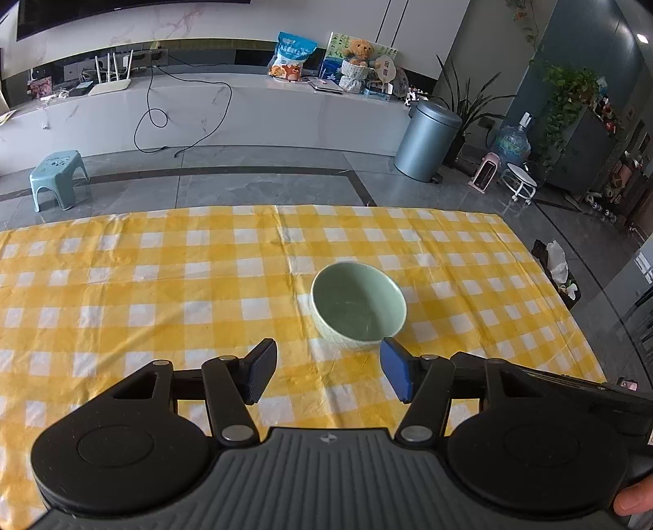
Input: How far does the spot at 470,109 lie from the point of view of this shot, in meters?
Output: 1.41 m
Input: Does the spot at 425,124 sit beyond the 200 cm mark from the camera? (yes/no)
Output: no
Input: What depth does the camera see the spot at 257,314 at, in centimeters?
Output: 29 cm
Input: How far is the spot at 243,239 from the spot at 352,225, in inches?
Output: 6 in
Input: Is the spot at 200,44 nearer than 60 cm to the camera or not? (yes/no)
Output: no
